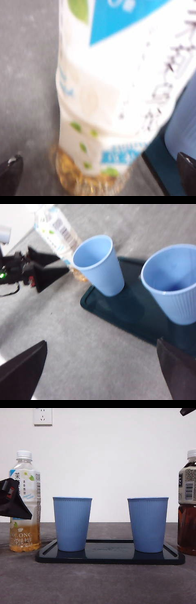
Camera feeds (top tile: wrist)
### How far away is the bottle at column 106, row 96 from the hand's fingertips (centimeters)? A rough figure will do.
Estimated at 6 centimeters.

